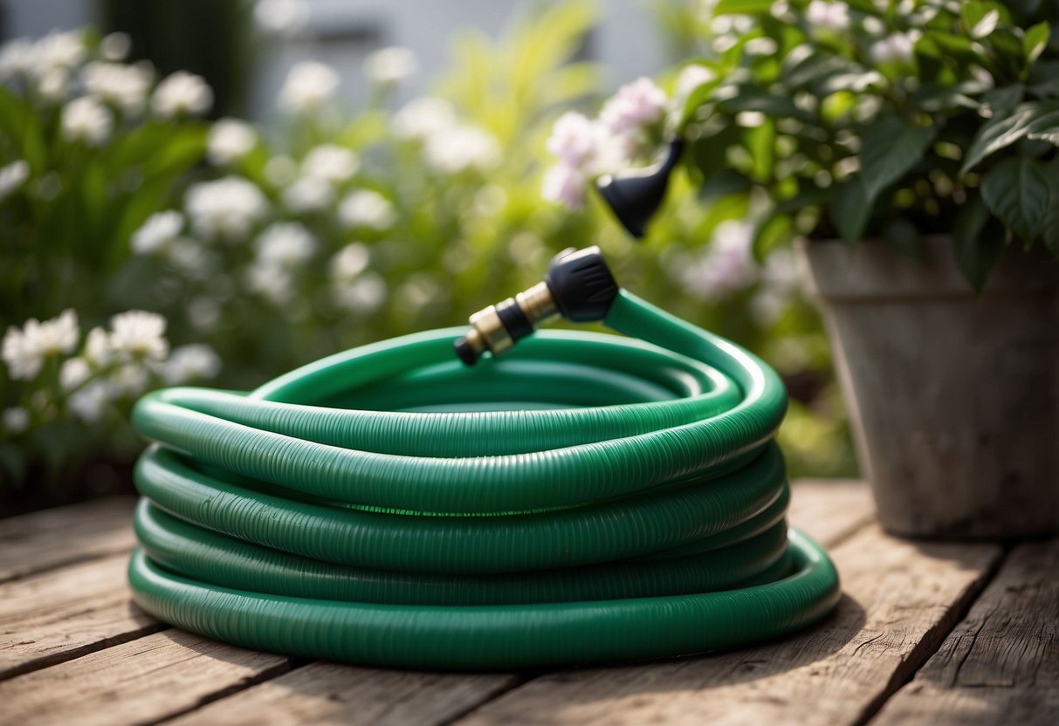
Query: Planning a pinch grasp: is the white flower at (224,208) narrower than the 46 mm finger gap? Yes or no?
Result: No
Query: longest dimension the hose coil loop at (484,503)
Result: 337 mm
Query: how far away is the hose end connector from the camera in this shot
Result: 892 mm
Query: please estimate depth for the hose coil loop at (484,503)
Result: 780 mm
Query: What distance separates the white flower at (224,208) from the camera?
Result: 1403 mm
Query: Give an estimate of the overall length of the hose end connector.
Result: 99 mm
